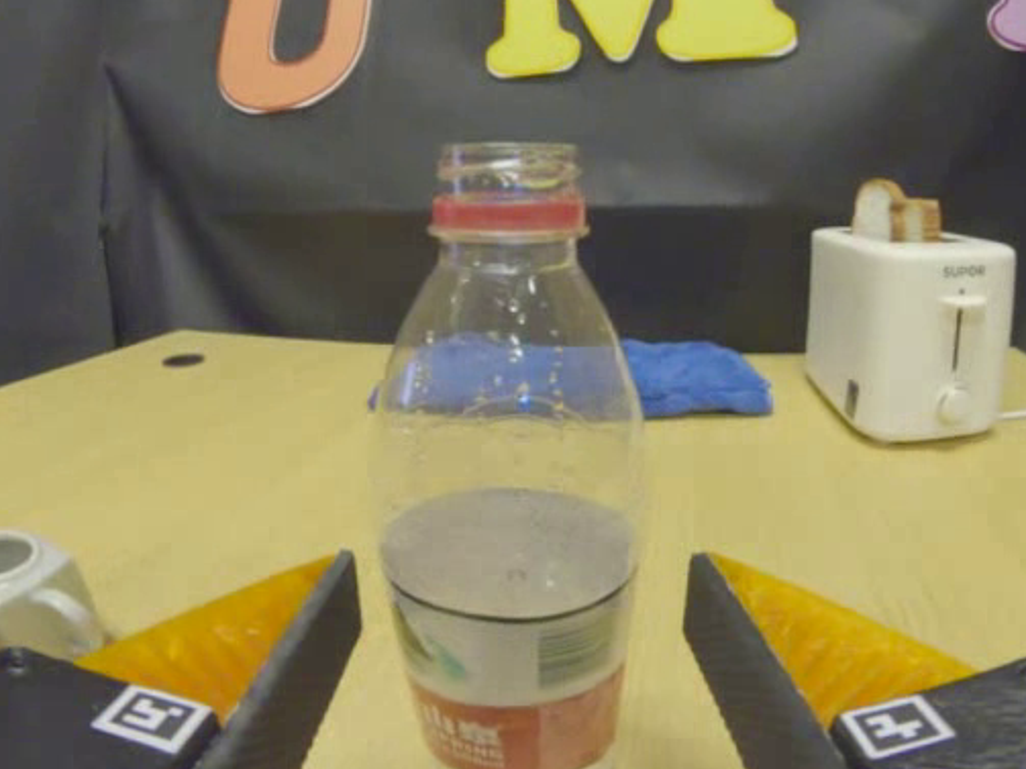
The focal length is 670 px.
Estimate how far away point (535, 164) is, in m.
0.139
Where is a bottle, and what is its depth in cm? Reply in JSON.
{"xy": [506, 400], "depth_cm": 13.8}
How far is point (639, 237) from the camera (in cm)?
76.0
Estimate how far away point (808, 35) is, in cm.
63.1
